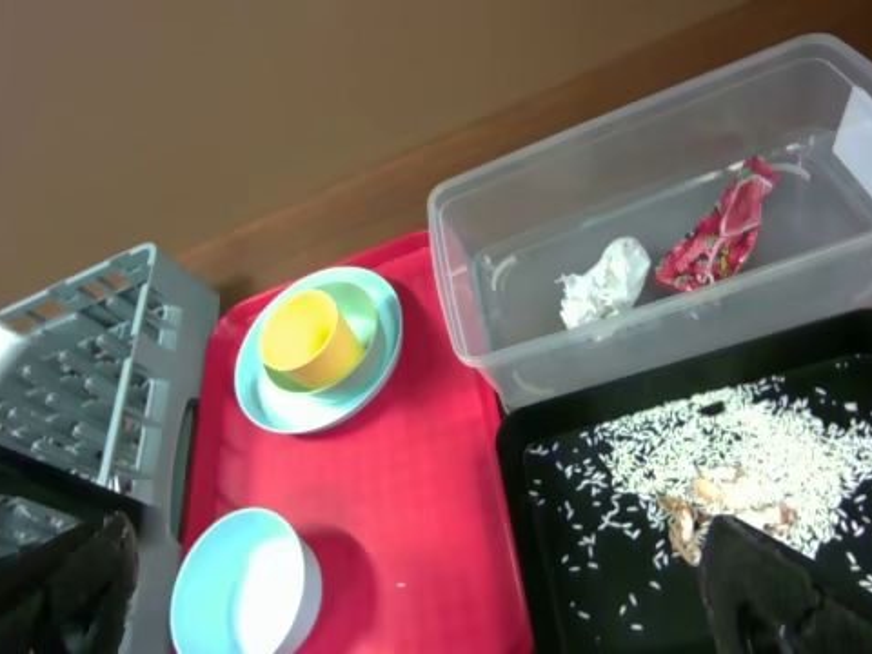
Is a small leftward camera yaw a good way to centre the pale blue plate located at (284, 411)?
yes

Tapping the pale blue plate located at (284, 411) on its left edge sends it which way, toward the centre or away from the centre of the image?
toward the centre

